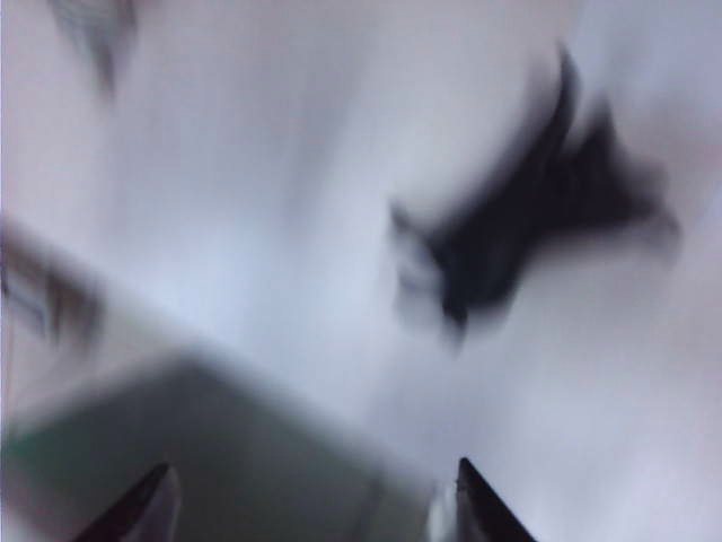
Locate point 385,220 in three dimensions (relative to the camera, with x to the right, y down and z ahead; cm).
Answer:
(0.5, -1.3, 13.8)

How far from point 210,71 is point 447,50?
0.068 metres

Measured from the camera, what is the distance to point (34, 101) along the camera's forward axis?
6.79 inches

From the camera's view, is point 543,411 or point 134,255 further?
point 134,255

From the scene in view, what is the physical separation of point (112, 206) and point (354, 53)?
9.8cm

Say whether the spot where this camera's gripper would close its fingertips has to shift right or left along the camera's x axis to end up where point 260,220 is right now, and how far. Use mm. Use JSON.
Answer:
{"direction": "left", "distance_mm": 23}

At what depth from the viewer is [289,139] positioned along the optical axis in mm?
142

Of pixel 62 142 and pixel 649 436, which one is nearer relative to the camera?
pixel 649 436

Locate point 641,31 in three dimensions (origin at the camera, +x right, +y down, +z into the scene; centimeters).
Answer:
(5.7, -5.0, 10.7)

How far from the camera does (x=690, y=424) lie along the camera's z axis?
0.123 meters

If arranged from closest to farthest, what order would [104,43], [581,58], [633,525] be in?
[581,58]
[633,525]
[104,43]

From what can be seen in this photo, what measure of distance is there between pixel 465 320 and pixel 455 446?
0.127 feet

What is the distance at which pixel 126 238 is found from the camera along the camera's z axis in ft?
0.567

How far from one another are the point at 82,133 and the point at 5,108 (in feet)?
0.120

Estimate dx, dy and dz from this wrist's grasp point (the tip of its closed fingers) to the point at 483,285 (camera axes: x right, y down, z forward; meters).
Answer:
(0.039, -0.033, 0.037)

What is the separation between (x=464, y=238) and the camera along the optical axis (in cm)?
13.1

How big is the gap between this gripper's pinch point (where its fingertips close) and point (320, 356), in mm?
62

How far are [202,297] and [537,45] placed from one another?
0.397 feet

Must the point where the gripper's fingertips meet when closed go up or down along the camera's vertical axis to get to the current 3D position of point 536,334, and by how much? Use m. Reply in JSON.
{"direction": "up", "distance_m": 0.021}

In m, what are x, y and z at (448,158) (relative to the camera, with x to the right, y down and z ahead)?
(0.020, -0.028, 0.128)

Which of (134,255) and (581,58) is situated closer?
(581,58)

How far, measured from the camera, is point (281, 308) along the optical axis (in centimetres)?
15.7

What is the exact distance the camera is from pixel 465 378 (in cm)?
14.1

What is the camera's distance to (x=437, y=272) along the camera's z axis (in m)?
0.136

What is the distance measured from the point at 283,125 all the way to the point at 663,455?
0.425ft

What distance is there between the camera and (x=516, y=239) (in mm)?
127

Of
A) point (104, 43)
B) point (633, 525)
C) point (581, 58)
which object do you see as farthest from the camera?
point (104, 43)
